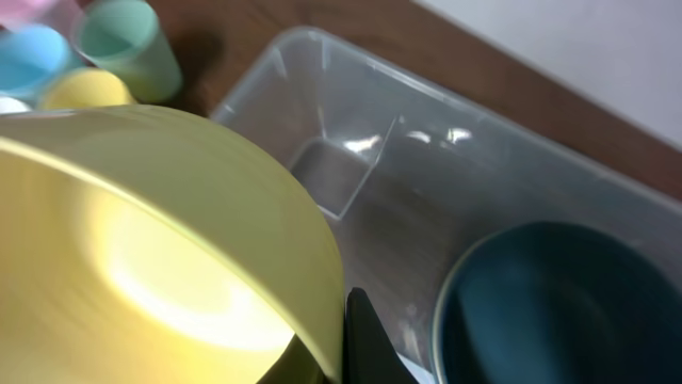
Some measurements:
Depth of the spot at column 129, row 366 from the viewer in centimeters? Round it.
12
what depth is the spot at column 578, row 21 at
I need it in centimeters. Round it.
32
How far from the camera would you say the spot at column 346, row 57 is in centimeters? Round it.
25
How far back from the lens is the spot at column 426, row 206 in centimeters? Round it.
34
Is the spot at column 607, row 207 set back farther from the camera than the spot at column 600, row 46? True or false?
False
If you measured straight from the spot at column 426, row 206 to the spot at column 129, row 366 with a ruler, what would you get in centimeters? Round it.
28
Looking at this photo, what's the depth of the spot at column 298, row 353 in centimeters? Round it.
6
